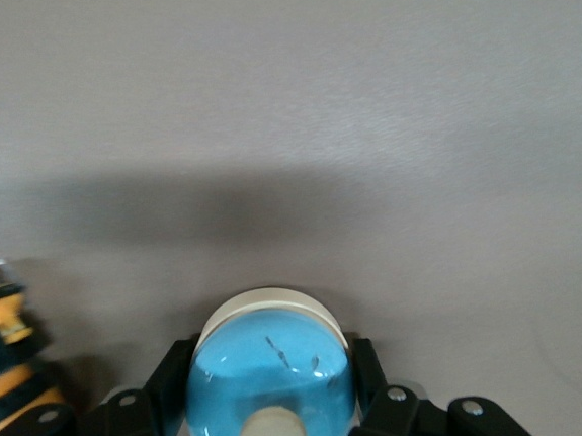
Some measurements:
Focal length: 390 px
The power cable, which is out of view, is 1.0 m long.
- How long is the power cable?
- The power cable is 1.0 m long.
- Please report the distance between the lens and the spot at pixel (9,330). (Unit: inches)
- 5.5in
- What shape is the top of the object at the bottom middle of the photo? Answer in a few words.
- rounded, like a dome
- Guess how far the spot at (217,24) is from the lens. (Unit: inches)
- 5.6in
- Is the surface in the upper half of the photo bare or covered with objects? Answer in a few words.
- bare
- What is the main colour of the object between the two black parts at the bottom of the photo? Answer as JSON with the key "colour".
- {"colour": "blue"}
